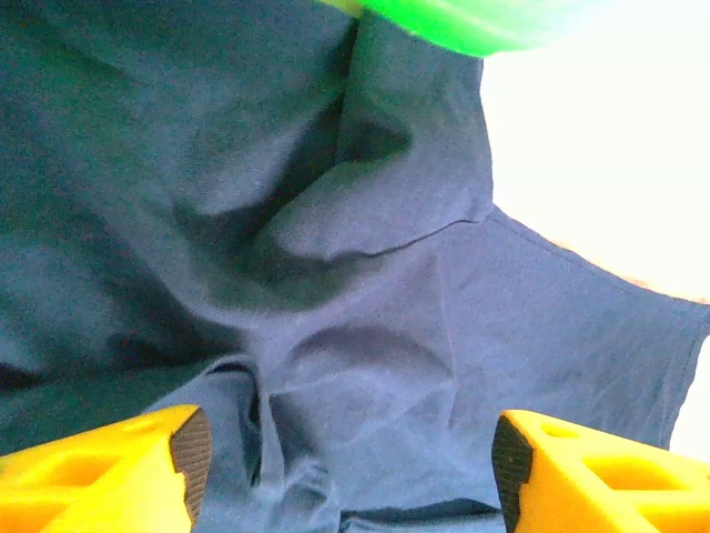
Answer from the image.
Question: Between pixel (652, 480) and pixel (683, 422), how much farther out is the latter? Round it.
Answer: It's 36 cm deeper.

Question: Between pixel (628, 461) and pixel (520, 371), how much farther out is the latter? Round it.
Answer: It's 20 cm deeper.

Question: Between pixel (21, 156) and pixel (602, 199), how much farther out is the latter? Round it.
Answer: It's 16 cm deeper.

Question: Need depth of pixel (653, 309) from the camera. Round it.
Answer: I'd estimate 35 cm.

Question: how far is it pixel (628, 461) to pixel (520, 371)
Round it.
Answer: About 21 cm.

